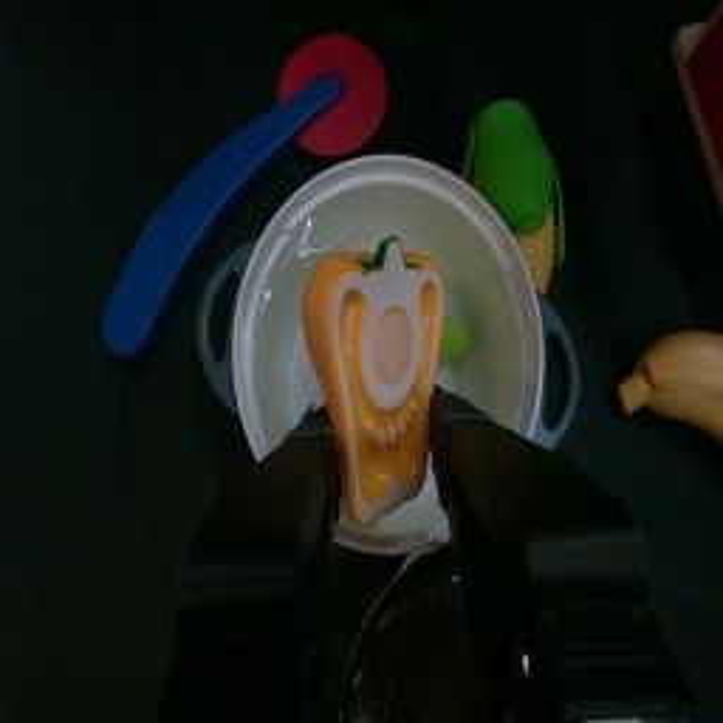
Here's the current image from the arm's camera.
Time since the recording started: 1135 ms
Question: Estimate depth: the spot at pixel (151, 156). I need it in inches. Return JSON.
Answer: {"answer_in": 10.3}

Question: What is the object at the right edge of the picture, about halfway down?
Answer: It is a yellowish toy banana, partly cut off by the edge of the picture.

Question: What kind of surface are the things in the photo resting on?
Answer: They are resting on a dark, nearly black surface.

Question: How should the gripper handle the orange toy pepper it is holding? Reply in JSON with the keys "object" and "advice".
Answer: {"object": "orange toy pepper", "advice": "Keep a steady, gentle grip on both sides and open the jaws only when it is over the spot where it should go."}

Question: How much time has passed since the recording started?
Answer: 1135 ms

